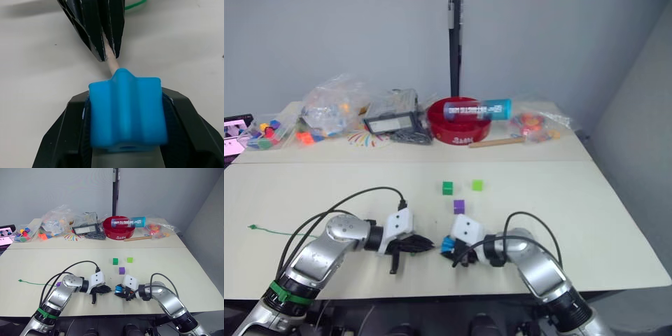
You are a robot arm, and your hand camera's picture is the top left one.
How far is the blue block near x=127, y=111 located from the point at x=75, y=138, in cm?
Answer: Approx. 2.2 centimeters
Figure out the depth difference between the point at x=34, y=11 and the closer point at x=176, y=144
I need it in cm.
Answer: Approx. 6.9 centimeters
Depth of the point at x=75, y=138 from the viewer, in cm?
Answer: Approx. 6.2 centimeters
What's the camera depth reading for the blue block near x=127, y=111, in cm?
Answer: Approx. 7.3 centimeters
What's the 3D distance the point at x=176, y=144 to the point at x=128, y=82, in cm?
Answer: Approx. 2.9 centimeters
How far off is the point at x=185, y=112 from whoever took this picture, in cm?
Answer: Approx. 6.9 centimeters
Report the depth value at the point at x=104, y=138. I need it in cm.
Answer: Approx. 7.3 centimeters
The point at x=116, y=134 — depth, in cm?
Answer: Approx. 7.2 centimeters
